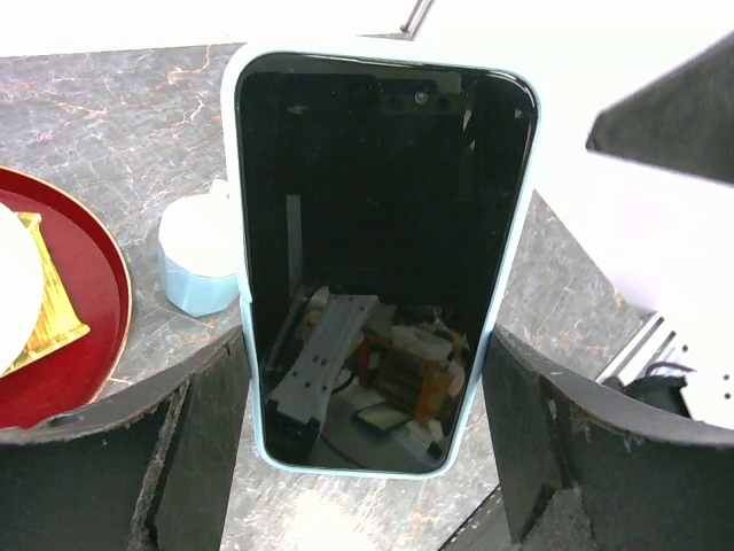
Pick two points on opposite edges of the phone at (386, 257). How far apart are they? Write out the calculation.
True size ≈ 7.3 cm
Opposite edges: (241, 257), (512, 257)
Apparent size = 512 - 241 = 271 px
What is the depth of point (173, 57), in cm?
60.8
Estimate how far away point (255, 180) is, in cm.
11.1
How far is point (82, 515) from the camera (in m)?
0.062
